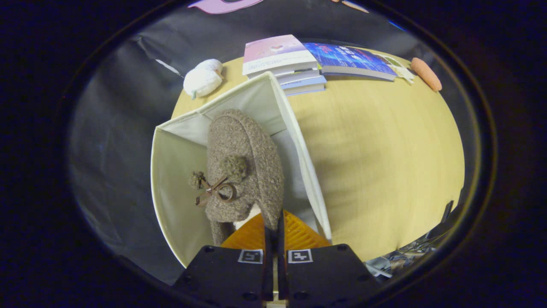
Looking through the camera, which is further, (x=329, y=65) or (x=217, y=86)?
(x=217, y=86)

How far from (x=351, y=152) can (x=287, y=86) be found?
22.0 centimetres

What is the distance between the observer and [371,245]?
0.20 metres

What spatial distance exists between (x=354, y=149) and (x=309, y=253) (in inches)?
10.02

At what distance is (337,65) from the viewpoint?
0.764ft

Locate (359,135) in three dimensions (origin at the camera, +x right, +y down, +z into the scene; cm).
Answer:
(17.7, -5.8, 25.9)

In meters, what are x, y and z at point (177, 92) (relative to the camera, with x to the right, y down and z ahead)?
(-0.544, -0.423, 0.535)

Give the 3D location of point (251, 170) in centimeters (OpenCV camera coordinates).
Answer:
(-2.3, 1.2, 12.5)

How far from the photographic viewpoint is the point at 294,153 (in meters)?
0.28

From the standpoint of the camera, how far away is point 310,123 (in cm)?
29.1

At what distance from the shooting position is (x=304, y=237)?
0.09 meters

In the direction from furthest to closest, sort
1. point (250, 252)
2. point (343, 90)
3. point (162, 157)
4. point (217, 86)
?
1. point (217, 86)
2. point (343, 90)
3. point (162, 157)
4. point (250, 252)

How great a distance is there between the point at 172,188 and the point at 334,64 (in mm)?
428

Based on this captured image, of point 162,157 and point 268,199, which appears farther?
point 162,157

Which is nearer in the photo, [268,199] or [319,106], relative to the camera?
[268,199]

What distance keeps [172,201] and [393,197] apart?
0.41 metres

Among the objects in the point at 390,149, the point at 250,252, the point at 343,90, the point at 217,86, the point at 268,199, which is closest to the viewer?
the point at 250,252

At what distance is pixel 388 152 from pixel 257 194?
29.0 centimetres

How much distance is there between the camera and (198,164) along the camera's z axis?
0.737 feet

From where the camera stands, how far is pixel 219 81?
364 millimetres

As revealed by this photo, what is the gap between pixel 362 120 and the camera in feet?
0.86

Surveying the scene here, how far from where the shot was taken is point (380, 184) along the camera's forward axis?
226 mm

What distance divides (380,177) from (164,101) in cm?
90.0
